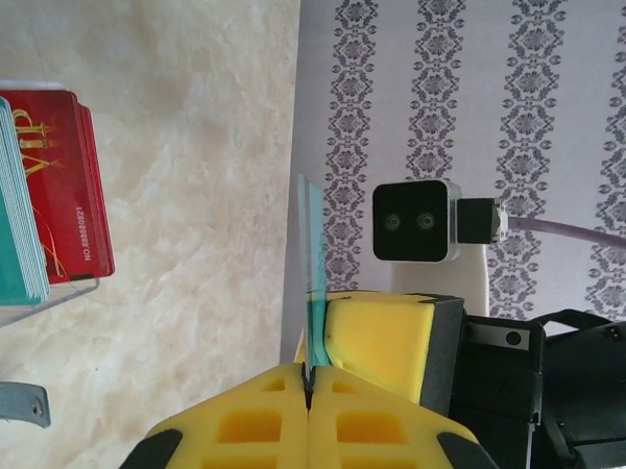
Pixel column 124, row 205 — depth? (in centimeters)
Estimated at 31.4 centimeters.
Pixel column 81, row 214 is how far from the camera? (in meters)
It's 0.193 meters away.
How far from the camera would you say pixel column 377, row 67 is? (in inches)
26.5 inches.
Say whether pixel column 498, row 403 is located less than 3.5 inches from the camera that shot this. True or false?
False
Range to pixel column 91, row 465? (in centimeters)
It's 30.2 centimeters away.
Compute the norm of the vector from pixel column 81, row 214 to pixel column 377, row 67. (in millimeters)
Somewhere around 588 millimeters.
